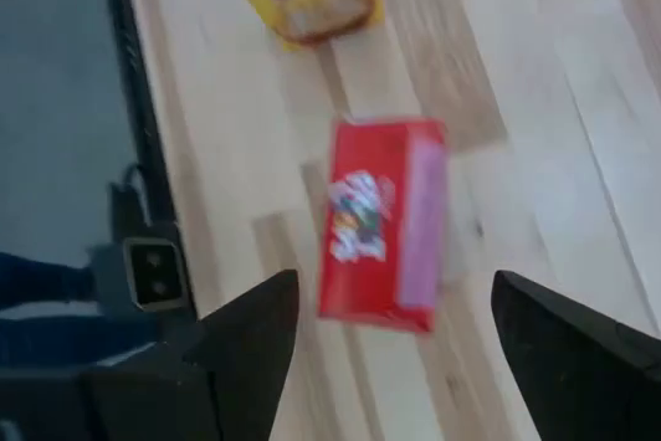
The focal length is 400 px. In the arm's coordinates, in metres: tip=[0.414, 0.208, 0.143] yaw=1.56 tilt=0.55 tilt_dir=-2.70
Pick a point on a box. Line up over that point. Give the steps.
Box: pixel (380, 224)
Where the gripper would land: (406, 285)
Error right in the picture ≈ -0.008 m
Error up in the picture ≈ 0.019 m
Picture right, in the arm's axes = (cos(yaw), sin(yaw)) = (cos(1.56), sin(1.56)) = (0.011, 1.000)
Picture up, in the arm's axes = (-sin(yaw), cos(yaw)) = (-1.000, 0.011)
Move = error right * picture right + error up * picture up = -0.008 * (0.011, 1.000) + 0.019 * (-1.000, 0.011) = (-0.019, -0.008) m
New position = tip + move = (0.414, 0.208) + (-0.019, -0.008) = (0.395, 0.200) m
Distance to move = sqrt((-0.019)^2 + (-0.008)^2) = 0.021 m
Lined up already (within 0.02 m)? 0.021 >= 0.02, so no
